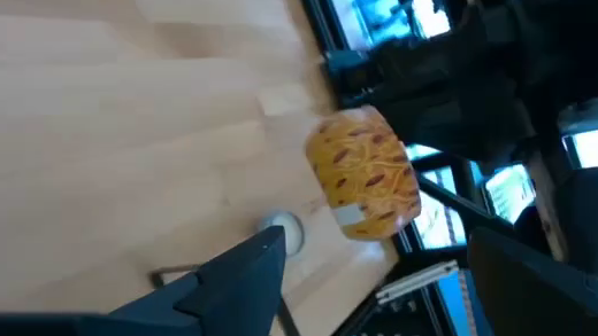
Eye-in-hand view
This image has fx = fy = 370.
[INFO] forward distance from the fingertips along the gripper's axis to the round orange-patterned candle jar seen at column 362, row 175: 4.5 cm
[INFO] sideways and up-down end effector shift to the round orange-patterned candle jar seen at column 362, row 175: left: 0.2 cm, up: 0.5 cm
